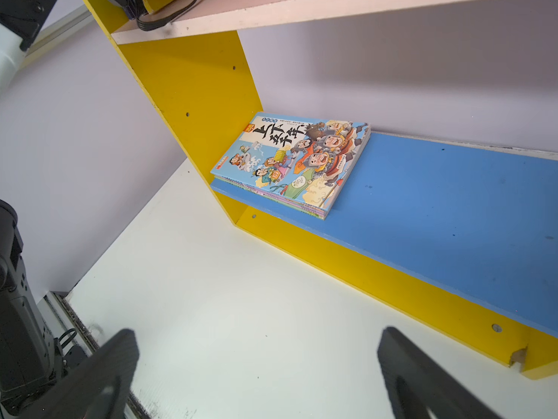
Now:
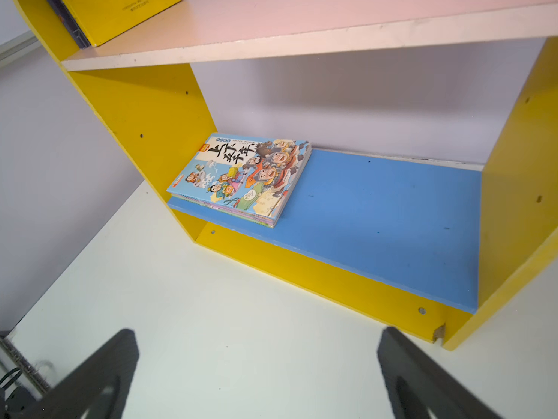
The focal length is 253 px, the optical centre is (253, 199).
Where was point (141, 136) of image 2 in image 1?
[187, 114]
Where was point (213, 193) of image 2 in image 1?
[258, 178]
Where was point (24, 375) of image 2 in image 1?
[79, 335]
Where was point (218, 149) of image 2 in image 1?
[264, 130]
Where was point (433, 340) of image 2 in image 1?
[510, 364]
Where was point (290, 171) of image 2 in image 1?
[346, 157]
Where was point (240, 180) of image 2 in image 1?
[287, 165]
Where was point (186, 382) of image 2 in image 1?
[224, 365]
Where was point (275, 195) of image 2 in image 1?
[327, 183]
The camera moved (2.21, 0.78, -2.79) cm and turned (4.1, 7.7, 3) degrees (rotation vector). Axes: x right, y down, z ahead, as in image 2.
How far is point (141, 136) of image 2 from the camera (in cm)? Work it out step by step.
In image 1: (187, 114)
Lens distortion: small, but non-square pixels can throw off triangulation
Depth by eye ≈ 43.1 cm
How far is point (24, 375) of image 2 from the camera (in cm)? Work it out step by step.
In image 1: (79, 335)
Lens distortion: small, but non-square pixels can throw off triangulation
Depth by eye ≈ 50.9 cm
